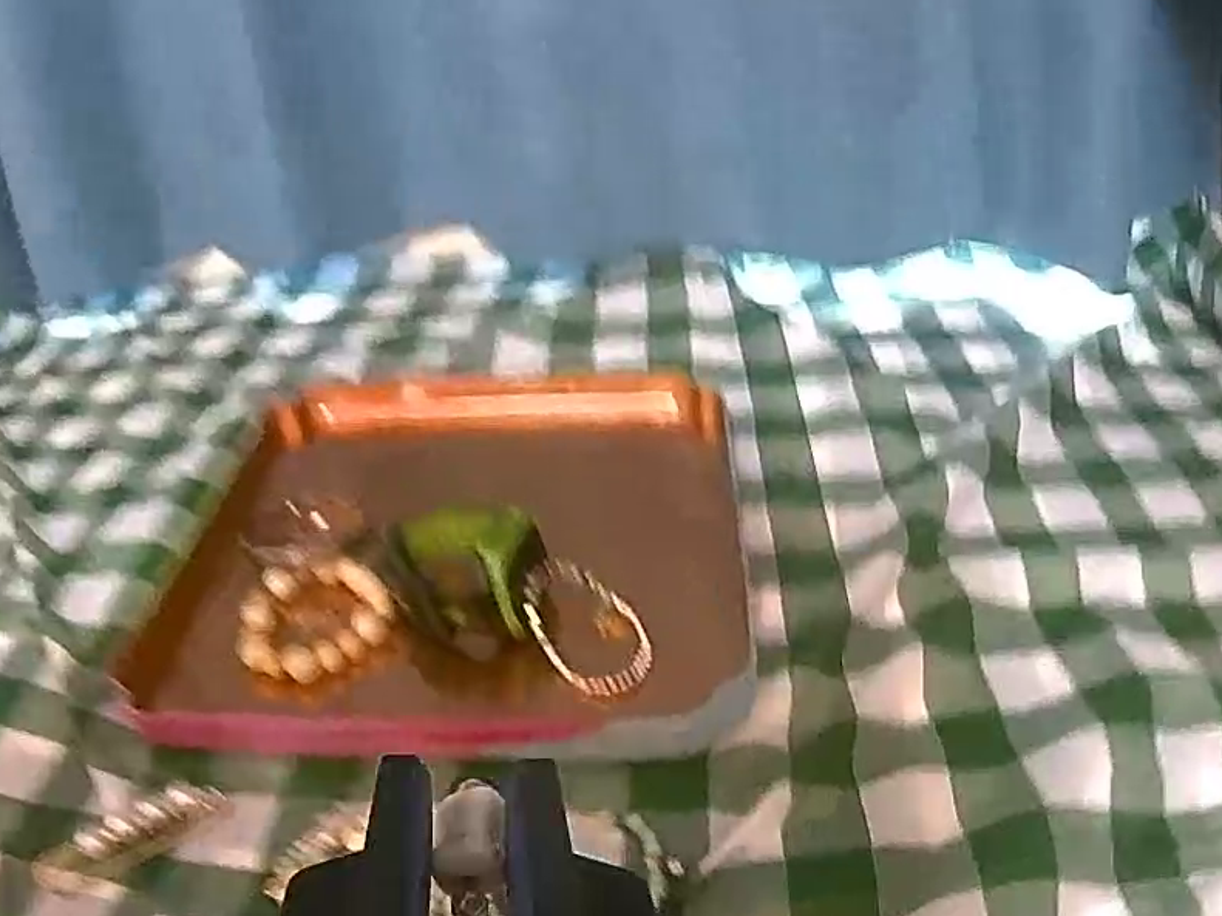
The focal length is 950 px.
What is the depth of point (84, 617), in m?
0.412
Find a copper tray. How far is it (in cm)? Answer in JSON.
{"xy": [624, 464], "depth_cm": 46.3}
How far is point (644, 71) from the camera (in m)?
0.531
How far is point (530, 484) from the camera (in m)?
0.461
